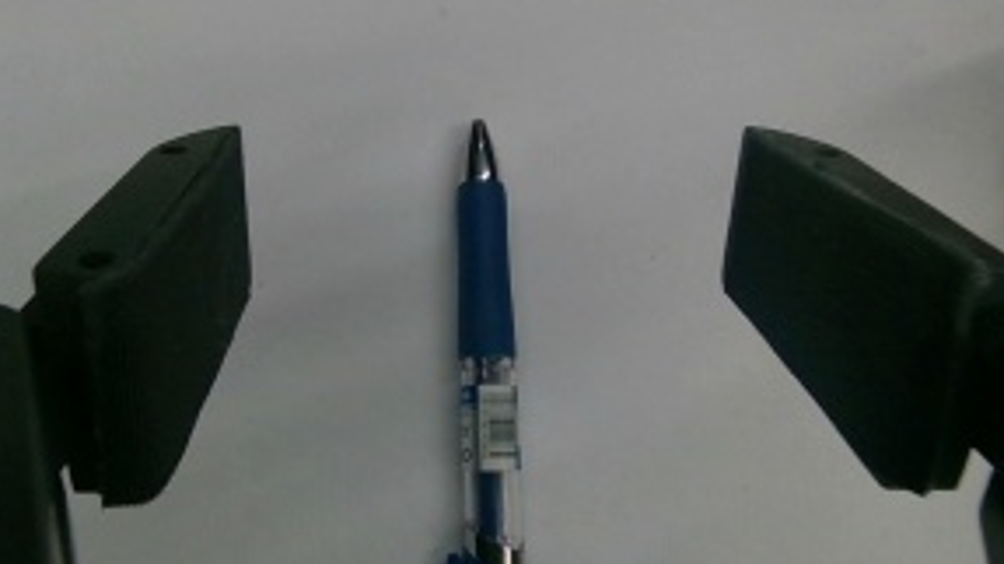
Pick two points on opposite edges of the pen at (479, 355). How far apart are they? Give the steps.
Actual size ~ 1.2 cm
Opposite edges: (460, 355), (515, 355)
Apparent size = 515 - 460 = 55 px
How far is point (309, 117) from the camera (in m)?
0.177
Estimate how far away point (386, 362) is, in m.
0.161
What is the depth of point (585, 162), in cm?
18.7
